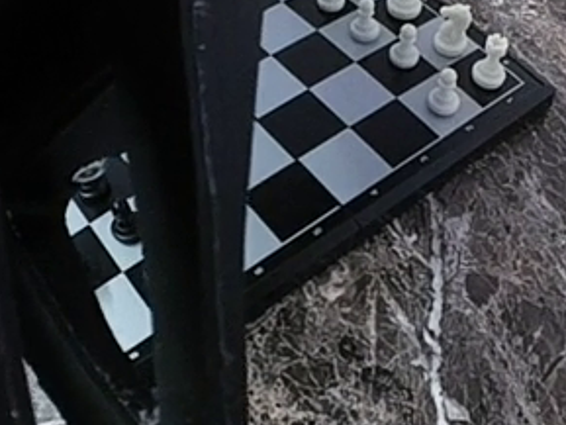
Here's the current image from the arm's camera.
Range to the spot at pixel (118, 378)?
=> That's 4 inches.
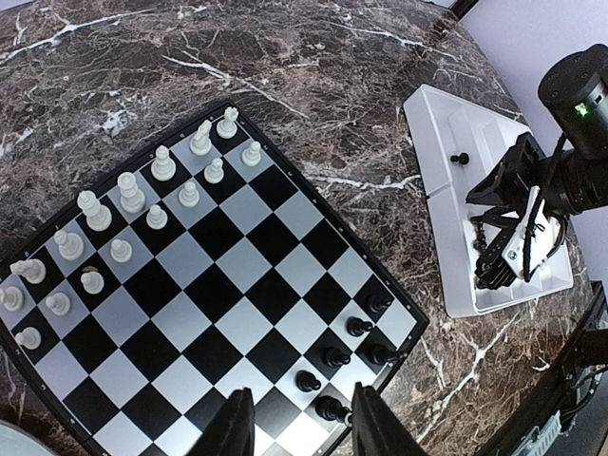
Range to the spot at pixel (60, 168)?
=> That's 9 inches.
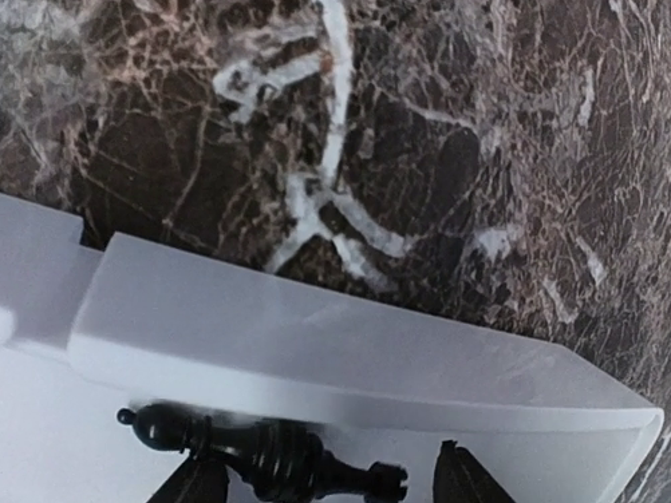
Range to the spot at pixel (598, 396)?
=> That's 3 inches.
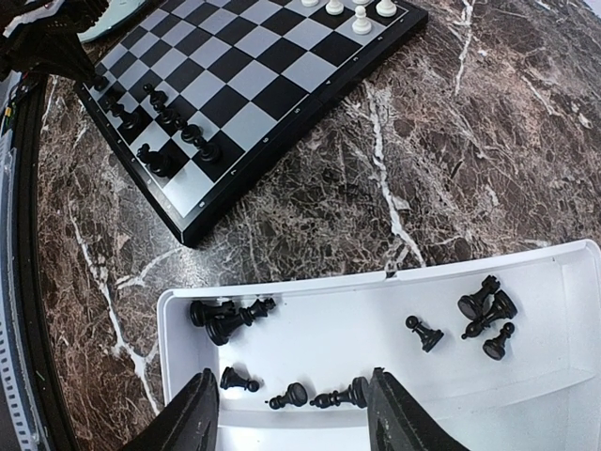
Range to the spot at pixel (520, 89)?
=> That's 8 inches.
